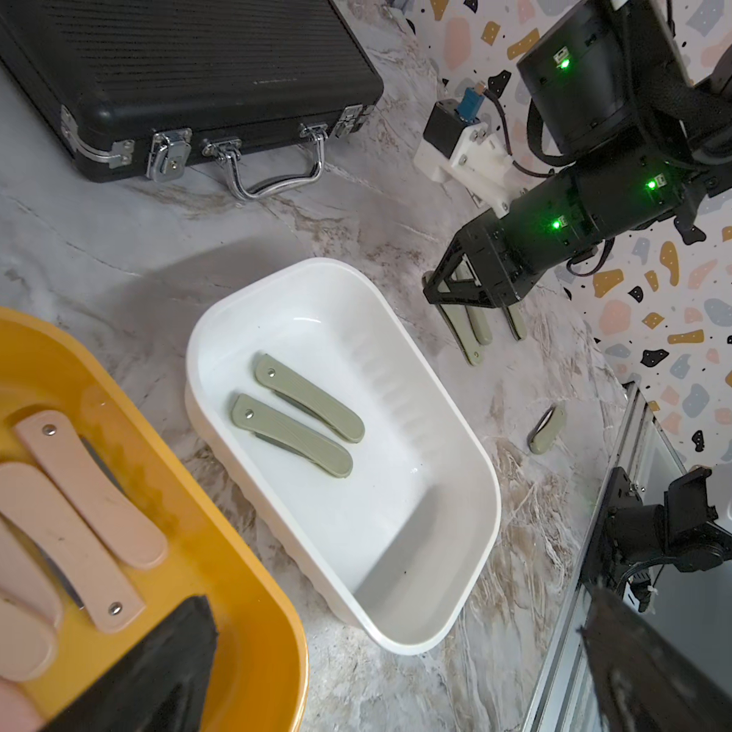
Suppose the gripper doesn't move. Would the black case at (250,69) need to move left to come in line with it? Answer yes or no. Answer: no
Would a straight-line move of 10 centimetres from the gripper's fingertips be enough to reach the white tub at (388,535)? Answer yes or no. Answer: no
With the black case at (250,69) as the fixed target, is the white tub at (388,535) moved down or up in the image? Answer: up
